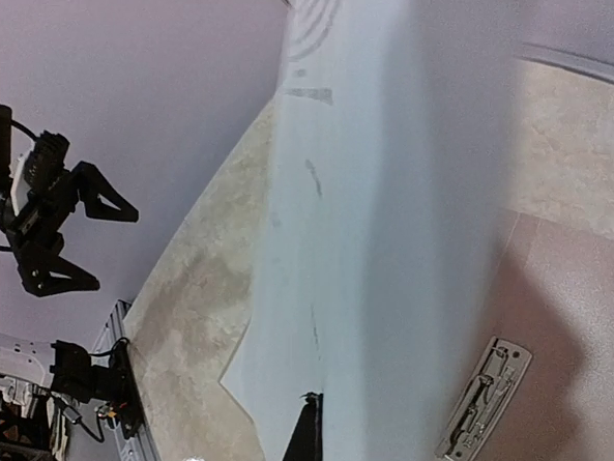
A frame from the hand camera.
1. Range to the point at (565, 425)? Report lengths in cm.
It's about 17.2 cm away.
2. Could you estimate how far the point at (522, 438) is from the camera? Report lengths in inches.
Somewhere near 7.4 in.
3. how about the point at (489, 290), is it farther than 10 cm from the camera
Yes.
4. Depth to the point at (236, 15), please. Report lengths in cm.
That's 57.2 cm.
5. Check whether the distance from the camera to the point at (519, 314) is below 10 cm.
No.
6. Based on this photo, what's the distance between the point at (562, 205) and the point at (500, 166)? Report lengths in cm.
Best guess: 7.2 cm.
